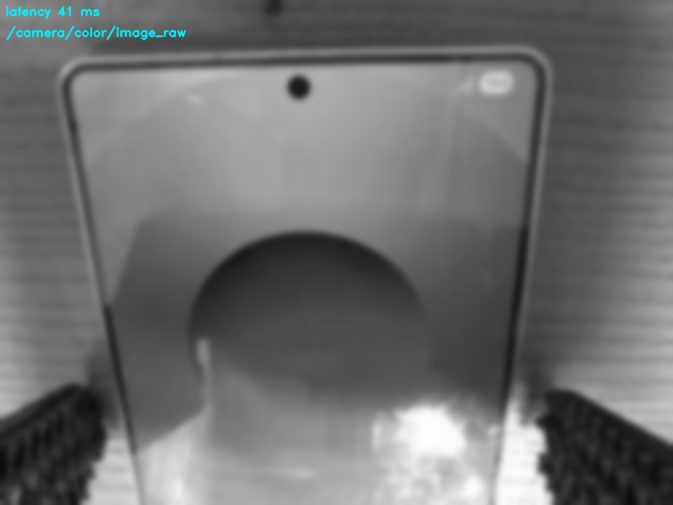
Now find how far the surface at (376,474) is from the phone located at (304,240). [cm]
5.4cm.
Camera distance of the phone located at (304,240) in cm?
8.0cm.
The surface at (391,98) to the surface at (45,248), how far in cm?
7.1cm.
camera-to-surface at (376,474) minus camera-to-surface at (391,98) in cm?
2.5cm.
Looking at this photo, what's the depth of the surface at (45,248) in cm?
8.7cm.
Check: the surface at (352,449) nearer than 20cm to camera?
Yep.
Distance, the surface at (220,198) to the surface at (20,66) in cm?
4.2cm.
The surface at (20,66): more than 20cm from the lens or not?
Nope.
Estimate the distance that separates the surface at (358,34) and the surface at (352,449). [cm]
8.0cm.
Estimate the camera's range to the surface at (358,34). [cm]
7.7cm.
